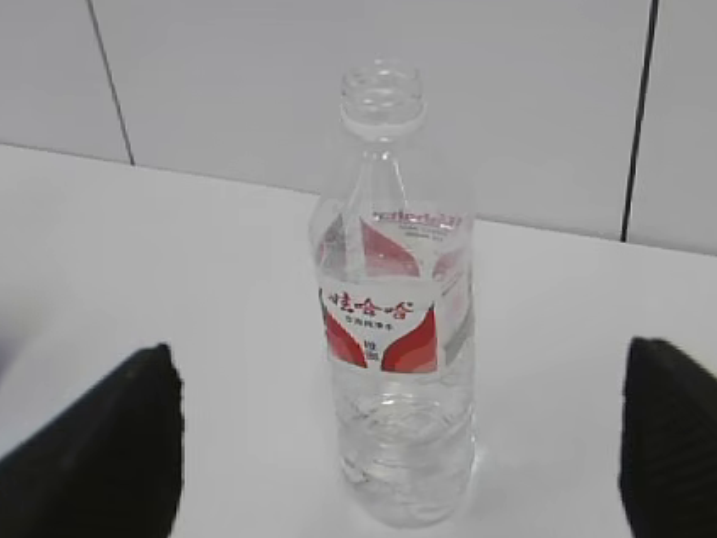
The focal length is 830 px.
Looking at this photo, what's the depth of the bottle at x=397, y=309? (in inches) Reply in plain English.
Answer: The camera sees the bottle at x=397, y=309 at a depth of 12.4 inches.
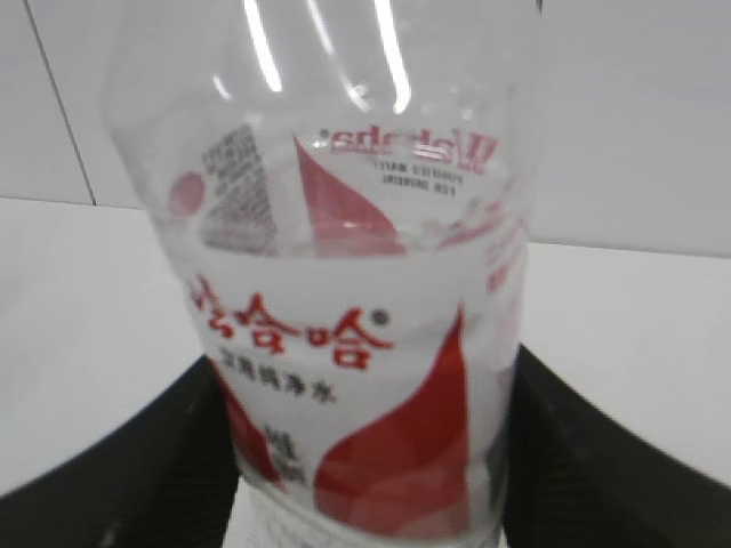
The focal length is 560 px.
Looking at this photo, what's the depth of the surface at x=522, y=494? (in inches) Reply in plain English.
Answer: The camera sees the surface at x=522, y=494 at a depth of 3.5 inches.
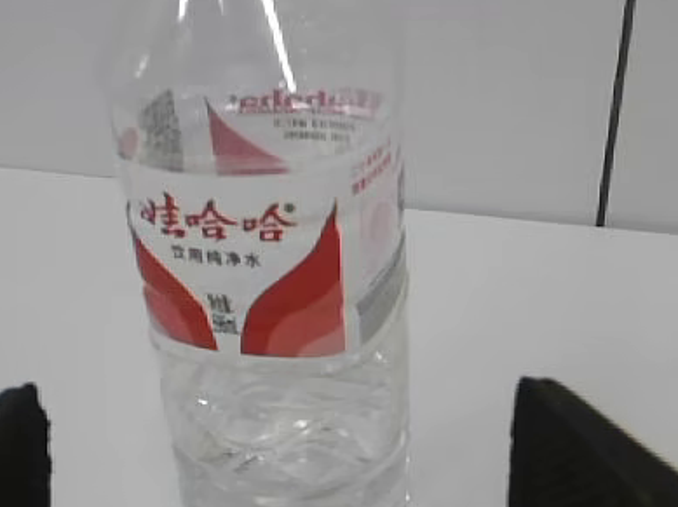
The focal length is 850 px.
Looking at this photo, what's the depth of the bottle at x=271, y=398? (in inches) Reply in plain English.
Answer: The camera sees the bottle at x=271, y=398 at a depth of 7.6 inches.
